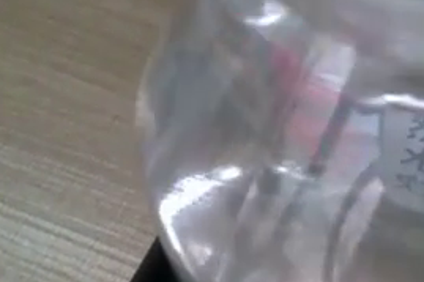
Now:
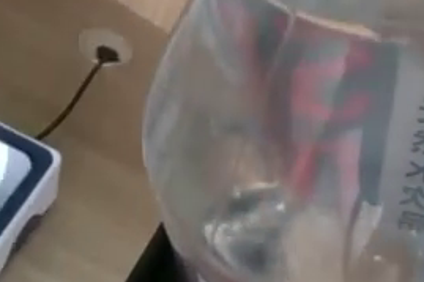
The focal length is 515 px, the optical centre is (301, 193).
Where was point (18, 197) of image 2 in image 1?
out of view
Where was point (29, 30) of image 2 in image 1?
out of view
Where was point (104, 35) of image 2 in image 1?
out of view
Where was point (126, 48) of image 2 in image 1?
out of view
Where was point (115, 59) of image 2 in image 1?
out of view
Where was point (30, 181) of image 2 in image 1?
out of view
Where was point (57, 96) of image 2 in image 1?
out of view
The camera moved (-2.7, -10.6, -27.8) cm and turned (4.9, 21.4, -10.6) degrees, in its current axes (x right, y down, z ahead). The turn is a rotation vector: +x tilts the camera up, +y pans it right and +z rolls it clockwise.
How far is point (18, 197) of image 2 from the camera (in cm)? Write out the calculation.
In image 1: out of view, so can't triangulate
Estimated depth ≈ 36.6 cm
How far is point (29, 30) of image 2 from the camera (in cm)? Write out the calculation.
In image 1: out of view, so can't triangulate
Estimated depth ≈ 50.3 cm
